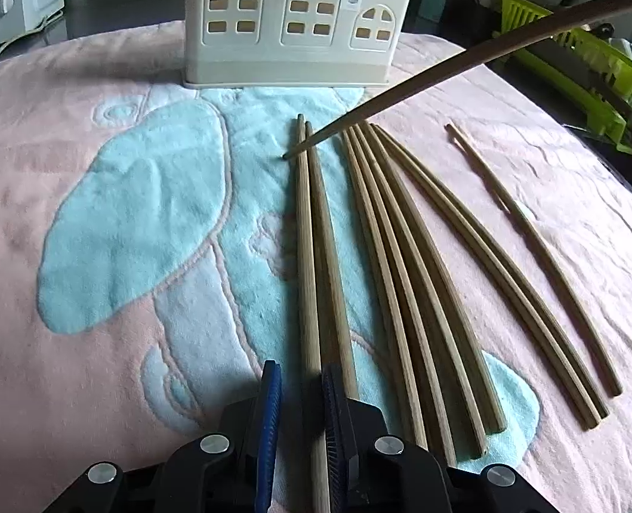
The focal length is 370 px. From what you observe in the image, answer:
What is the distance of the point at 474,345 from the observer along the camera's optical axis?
0.470 feet

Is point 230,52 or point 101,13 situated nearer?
point 230,52

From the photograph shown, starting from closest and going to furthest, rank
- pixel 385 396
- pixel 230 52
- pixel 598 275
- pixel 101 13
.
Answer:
pixel 385 396 < pixel 598 275 < pixel 230 52 < pixel 101 13

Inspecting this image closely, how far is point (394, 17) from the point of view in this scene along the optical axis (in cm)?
27.2

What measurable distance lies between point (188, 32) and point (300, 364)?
25.5 centimetres

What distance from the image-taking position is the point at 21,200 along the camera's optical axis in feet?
0.516

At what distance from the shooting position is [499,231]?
0.678 feet

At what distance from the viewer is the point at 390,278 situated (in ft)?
0.524

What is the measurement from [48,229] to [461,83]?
44.4 cm

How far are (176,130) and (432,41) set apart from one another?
526mm

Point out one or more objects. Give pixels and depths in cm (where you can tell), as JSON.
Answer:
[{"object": "single chopstick", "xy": [466, 59]}, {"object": "pink towel", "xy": [1, 373], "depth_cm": 9.8}]

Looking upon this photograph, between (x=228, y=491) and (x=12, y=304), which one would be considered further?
(x=12, y=304)

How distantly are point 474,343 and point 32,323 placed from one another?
0.611 ft

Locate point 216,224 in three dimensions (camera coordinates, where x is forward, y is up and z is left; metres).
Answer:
(0.170, 0.016, 0.047)

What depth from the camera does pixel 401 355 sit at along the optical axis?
0.135m

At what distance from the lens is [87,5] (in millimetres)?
660

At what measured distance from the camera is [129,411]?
4.15 inches

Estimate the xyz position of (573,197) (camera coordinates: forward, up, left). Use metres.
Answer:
(0.267, 0.057, -0.230)
